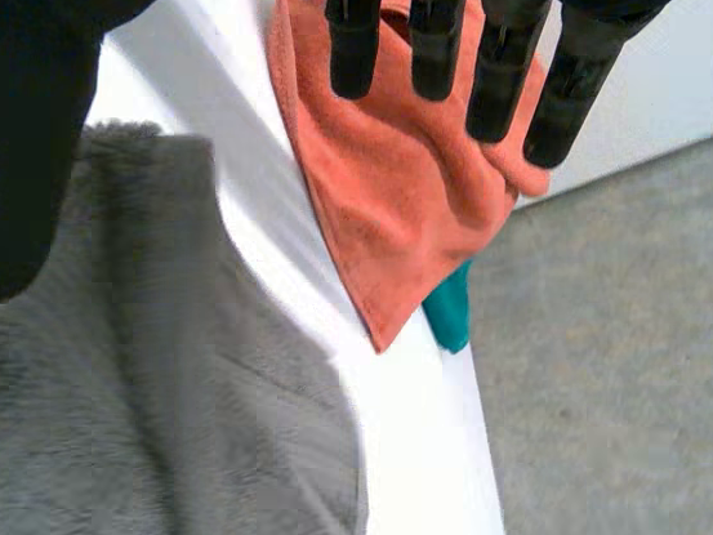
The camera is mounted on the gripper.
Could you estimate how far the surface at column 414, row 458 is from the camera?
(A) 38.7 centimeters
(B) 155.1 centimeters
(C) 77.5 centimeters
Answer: A
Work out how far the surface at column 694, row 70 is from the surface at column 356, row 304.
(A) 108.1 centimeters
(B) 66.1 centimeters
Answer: B
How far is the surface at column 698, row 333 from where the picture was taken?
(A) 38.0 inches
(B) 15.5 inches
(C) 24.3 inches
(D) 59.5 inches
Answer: C
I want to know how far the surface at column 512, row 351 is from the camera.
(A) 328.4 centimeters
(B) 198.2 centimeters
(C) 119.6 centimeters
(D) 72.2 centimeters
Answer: D
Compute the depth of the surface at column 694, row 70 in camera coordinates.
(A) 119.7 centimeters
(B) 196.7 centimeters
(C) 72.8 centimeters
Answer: C
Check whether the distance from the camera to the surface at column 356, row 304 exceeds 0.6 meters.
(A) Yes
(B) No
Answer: B
